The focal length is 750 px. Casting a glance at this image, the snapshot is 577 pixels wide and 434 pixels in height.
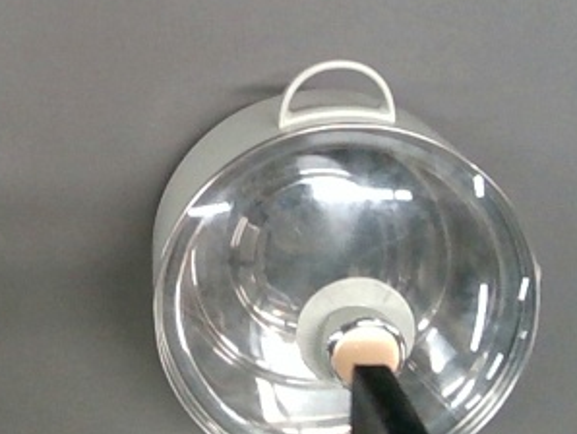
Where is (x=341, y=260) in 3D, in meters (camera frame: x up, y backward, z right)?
(-0.031, -0.584, 0.038)

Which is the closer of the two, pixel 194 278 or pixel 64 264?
pixel 194 278

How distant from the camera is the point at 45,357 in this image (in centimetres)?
61.0

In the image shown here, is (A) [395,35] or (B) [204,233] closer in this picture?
(B) [204,233]

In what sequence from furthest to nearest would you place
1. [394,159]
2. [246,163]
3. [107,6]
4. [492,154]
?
[492,154] > [107,6] > [394,159] > [246,163]

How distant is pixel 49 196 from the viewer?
57.0cm

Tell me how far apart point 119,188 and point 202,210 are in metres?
0.133

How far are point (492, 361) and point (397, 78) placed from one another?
210 millimetres

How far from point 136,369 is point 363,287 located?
25.5cm

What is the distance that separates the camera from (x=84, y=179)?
0.570m

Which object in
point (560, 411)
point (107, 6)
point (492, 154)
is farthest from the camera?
point (560, 411)

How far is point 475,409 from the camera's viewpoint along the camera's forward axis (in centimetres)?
53.0

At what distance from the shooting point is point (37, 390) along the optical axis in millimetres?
618

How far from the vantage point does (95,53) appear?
0.543 meters

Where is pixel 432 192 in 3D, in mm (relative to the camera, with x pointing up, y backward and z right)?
(17, -515, 92)

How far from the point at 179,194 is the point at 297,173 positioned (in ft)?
0.285

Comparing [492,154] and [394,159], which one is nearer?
[394,159]

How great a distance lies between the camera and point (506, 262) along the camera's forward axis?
0.513 m

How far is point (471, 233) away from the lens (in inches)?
20.31

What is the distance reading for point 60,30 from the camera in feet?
1.750

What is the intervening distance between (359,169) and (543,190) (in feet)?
0.577

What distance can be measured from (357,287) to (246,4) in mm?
231

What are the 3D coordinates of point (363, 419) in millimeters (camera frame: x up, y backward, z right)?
(-37, -148, 13)
